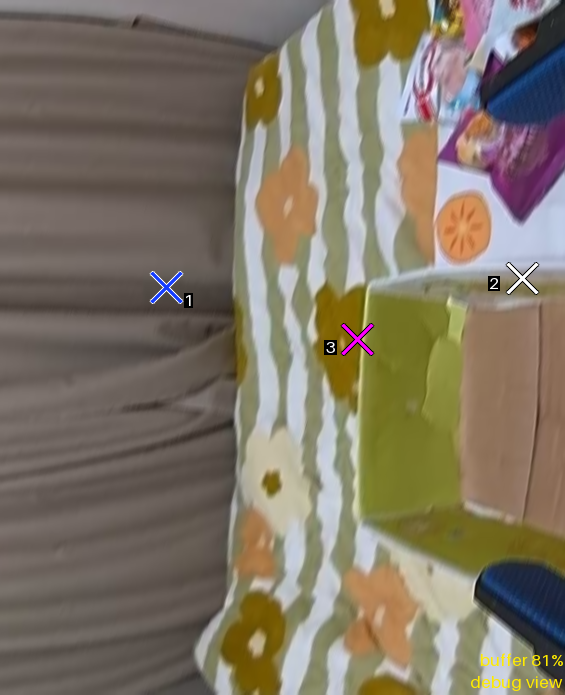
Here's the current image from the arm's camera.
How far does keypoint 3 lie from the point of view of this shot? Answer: 101.2 cm
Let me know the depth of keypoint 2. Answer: 37.5 cm
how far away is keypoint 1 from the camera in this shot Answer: 152.3 cm
